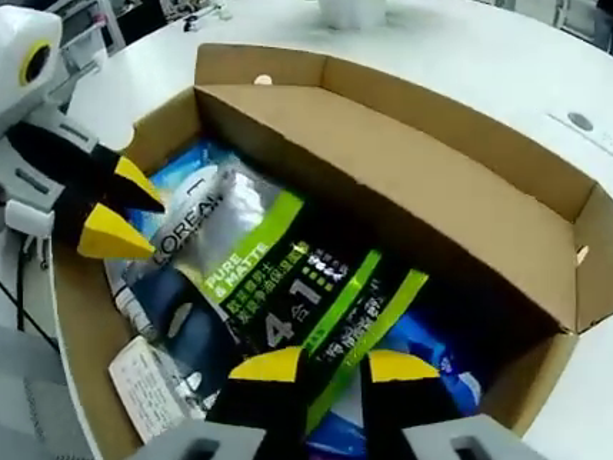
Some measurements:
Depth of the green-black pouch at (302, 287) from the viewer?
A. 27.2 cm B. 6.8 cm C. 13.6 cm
C

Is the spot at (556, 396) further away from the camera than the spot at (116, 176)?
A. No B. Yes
A

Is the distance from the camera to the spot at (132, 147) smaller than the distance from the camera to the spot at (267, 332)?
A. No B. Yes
A

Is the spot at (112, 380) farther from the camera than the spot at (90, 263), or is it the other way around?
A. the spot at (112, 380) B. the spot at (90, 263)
B

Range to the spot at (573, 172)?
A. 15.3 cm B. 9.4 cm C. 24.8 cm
A

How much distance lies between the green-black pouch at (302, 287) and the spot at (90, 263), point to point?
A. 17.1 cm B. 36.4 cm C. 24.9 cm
A

